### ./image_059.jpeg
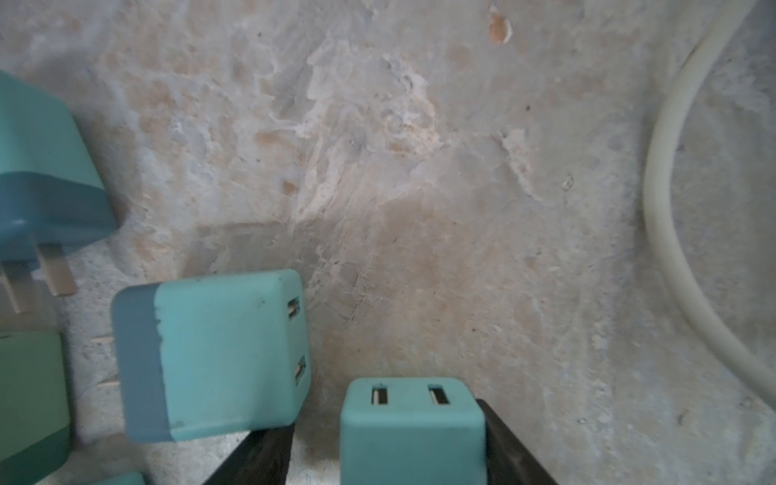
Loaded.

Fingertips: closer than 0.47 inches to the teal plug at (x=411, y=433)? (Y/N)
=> N
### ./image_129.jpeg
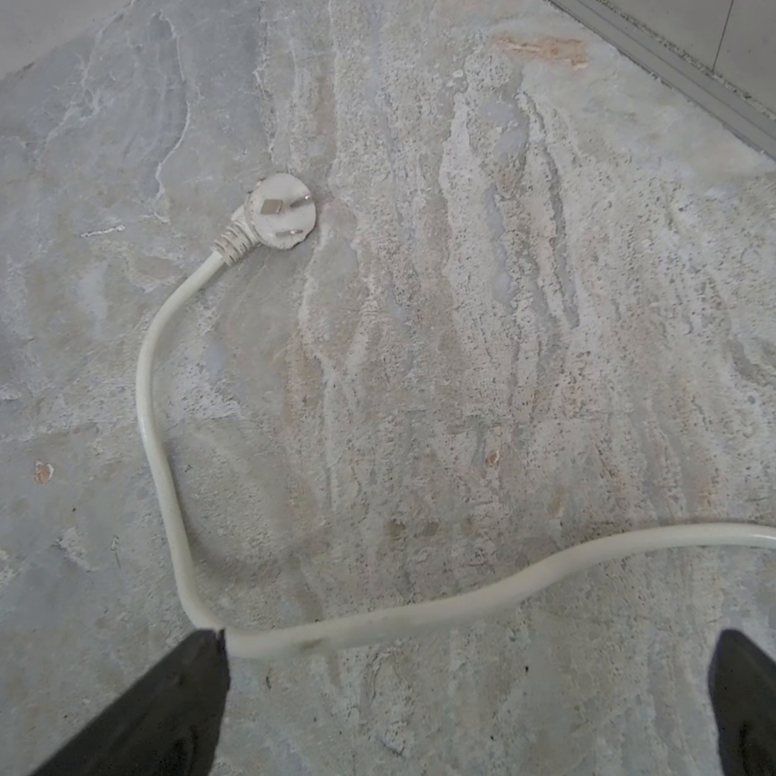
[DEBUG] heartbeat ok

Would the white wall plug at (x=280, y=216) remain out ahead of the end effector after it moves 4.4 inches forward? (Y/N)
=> Y
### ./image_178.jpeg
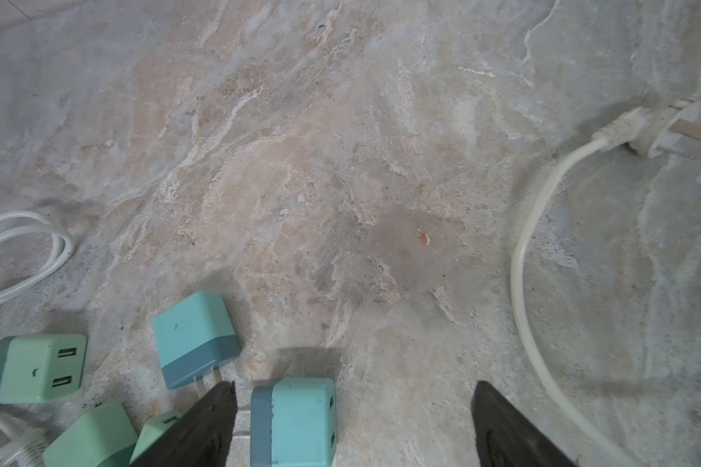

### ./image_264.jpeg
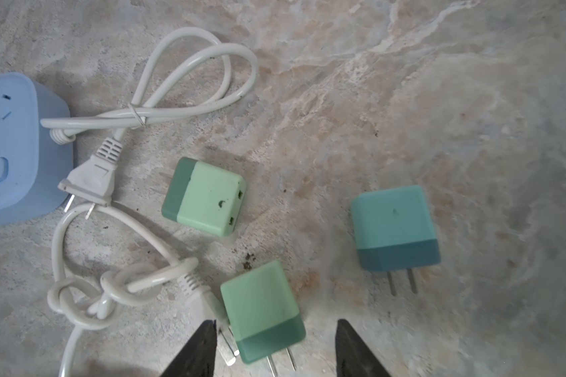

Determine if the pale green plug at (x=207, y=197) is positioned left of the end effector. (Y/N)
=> Y
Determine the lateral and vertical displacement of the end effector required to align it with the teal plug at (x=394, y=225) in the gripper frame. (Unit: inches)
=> 3.0 inches to the right, 0.7 inches up
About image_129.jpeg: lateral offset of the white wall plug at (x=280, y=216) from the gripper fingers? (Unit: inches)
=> 3.1 inches to the left
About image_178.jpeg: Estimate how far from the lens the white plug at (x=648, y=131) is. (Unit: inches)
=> about 6.3 inches
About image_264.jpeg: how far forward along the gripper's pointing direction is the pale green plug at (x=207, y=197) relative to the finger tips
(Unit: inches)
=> about 2.8 inches
